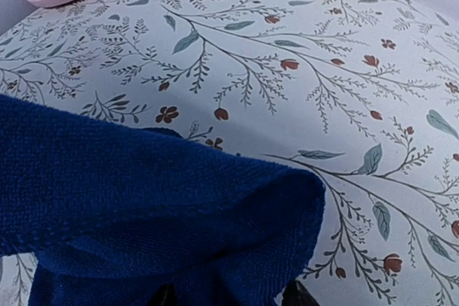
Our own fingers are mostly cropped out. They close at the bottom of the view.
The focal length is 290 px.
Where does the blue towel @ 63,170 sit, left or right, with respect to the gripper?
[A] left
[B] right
A
